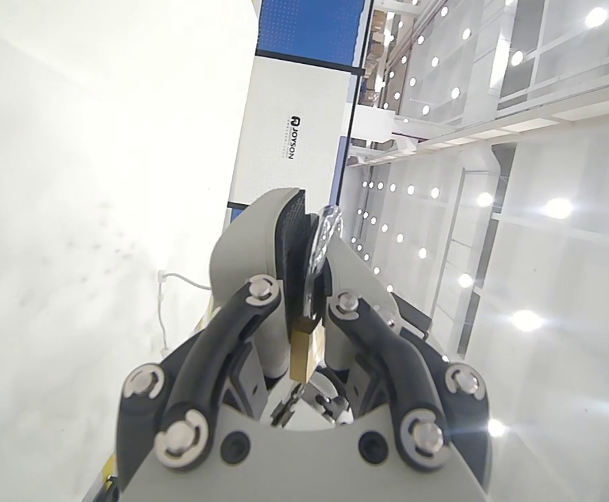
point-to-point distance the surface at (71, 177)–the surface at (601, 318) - 7.6 metres
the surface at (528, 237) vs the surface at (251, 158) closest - The surface at (251, 158)
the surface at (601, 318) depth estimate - 5.5 metres
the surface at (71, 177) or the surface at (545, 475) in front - The surface at (71, 177)
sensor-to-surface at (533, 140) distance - 6.8 metres
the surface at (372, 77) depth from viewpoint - 9.3 metres
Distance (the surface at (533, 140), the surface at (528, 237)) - 2.2 metres
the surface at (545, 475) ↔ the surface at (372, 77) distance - 10.4 metres
